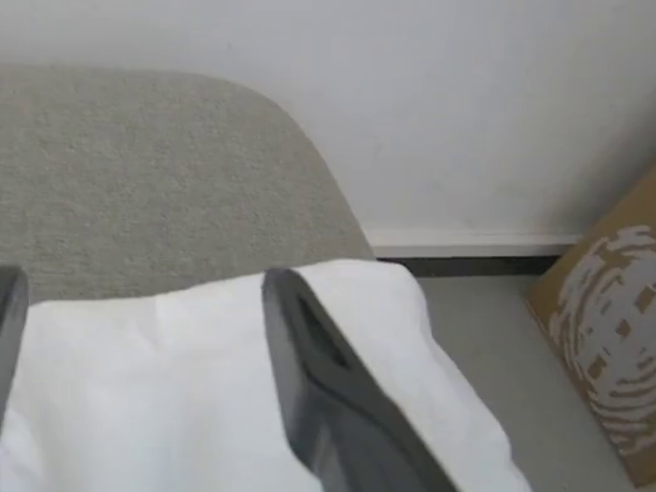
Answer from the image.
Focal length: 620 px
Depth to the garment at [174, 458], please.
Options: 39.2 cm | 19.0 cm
19.0 cm
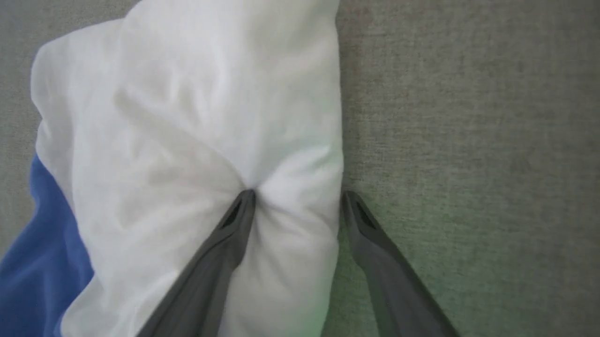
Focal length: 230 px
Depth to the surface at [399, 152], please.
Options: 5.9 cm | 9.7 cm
9.7 cm
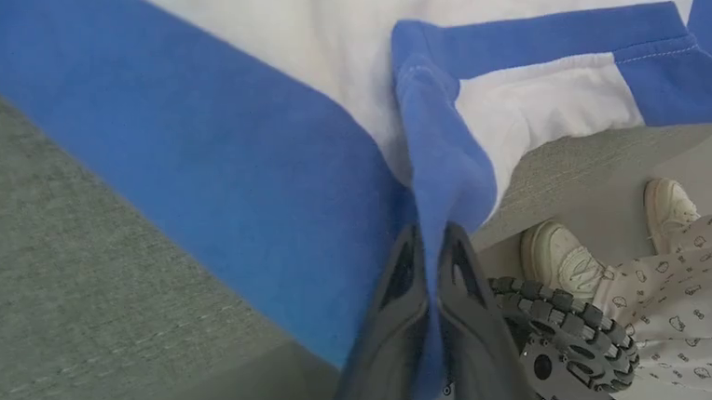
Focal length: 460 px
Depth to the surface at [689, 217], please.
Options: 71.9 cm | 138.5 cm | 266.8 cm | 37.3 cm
71.9 cm
